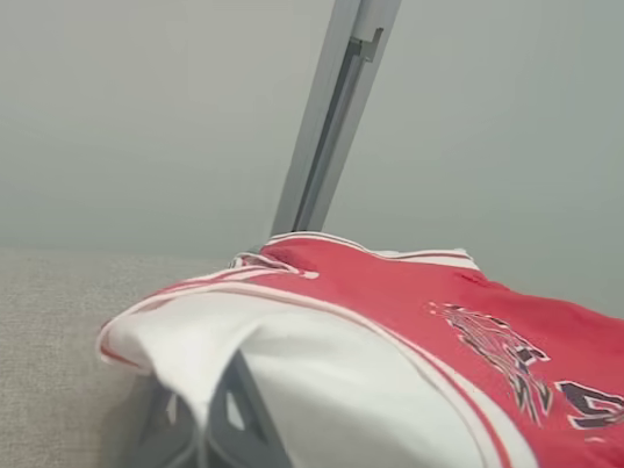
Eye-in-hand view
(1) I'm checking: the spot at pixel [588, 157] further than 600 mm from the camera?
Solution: yep
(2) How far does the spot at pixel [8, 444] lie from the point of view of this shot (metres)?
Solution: 0.189 m.
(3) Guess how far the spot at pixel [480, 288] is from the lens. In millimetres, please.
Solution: Roughly 388 mm from the viewpoint.
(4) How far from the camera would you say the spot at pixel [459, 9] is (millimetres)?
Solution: Looks like 679 mm.
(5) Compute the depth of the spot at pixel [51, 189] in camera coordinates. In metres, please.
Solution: About 0.577 m.
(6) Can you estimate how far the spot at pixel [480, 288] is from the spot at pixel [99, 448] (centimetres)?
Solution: Around 26.9 cm.
